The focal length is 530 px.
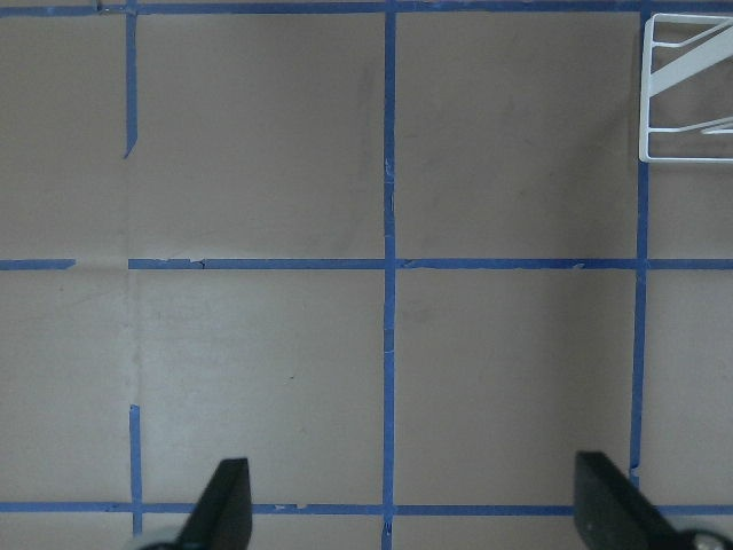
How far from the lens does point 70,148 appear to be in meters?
0.503

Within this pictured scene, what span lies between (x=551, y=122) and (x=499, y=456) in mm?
322

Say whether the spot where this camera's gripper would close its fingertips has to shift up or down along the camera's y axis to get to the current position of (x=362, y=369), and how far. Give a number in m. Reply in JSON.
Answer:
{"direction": "down", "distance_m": 0.033}

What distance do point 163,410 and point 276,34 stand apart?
14.69 inches

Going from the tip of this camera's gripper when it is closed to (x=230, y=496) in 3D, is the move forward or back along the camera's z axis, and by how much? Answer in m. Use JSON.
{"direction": "back", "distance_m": 0.033}

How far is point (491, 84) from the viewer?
0.495m

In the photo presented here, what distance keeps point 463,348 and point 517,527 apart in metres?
0.184

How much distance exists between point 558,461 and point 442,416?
4.73 inches

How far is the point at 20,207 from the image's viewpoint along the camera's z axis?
507 millimetres

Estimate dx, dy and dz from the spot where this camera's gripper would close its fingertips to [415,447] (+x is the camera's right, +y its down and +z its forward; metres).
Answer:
(0.033, 0.109, 0.355)

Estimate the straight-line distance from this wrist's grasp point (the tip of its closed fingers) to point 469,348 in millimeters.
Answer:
360

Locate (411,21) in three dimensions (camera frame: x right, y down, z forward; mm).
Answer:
(40, -235, 493)

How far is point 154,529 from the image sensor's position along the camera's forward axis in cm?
52.3

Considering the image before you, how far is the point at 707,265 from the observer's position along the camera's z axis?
1.650ft

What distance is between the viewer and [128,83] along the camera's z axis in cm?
49.9

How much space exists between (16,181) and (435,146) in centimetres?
40.0

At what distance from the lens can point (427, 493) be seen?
518mm

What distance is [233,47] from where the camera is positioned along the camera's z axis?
1.627 feet

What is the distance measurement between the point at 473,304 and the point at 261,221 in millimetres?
216

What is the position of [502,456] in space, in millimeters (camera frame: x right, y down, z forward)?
(129, 175, 515)

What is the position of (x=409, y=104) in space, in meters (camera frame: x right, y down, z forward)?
(0.038, -0.159, 0.497)

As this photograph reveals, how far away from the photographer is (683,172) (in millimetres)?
498
